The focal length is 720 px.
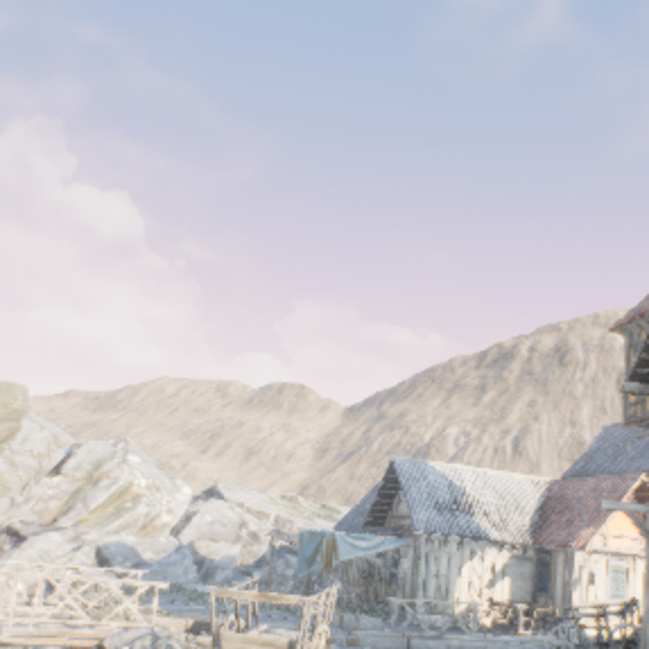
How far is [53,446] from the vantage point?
40.6 m

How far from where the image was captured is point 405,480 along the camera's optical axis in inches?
1096

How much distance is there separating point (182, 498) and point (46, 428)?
8730mm

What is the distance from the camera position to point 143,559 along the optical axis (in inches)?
1284

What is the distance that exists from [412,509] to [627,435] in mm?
13521

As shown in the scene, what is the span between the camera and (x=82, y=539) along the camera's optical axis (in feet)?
108

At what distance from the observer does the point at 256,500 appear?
167 feet

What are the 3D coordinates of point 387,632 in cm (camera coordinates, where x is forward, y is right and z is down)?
(2048, 191, 934)

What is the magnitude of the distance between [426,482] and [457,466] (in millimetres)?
2193

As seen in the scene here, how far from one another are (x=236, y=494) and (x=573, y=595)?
3097 centimetres

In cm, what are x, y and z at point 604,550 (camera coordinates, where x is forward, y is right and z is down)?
(2567, 1057, 856)

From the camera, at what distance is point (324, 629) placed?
38.5 ft

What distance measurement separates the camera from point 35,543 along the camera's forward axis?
3202 centimetres

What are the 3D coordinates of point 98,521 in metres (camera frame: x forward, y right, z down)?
(34.75, -11.05, 9.82)

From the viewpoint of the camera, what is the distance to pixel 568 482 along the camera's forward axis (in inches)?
1164

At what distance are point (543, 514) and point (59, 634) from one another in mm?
20251

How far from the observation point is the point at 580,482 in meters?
28.8

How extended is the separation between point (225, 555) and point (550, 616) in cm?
1814
